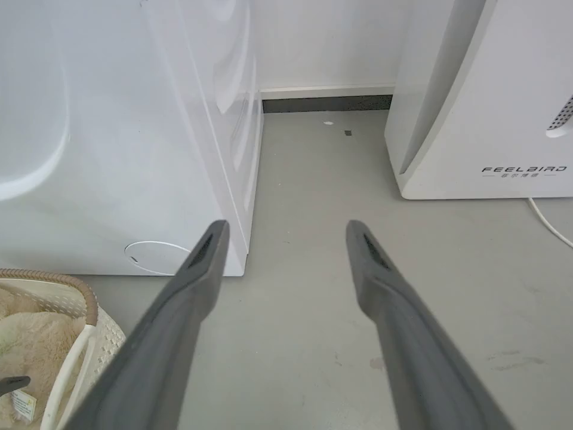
Operator: What depth does the camera see the spot at [433, 20] at? (in centimeters)
Robot: 41.1
Operator: What's the camera depth reading for the white FEELBIRD appliance at [523, 120]? (in centimeters)
Robot: 42.2
Operator: how far away is the plush toy at [14, 340] from the camera in this shot
(in centimeters)
Robot: 33.6
Operator: is the spot at [357, 353] behind the spot at [405, 192] depth-wise
Robot: no
Operator: Let me know the depth of the spot at [507, 271]. (in centimeters)
Robot: 51.2
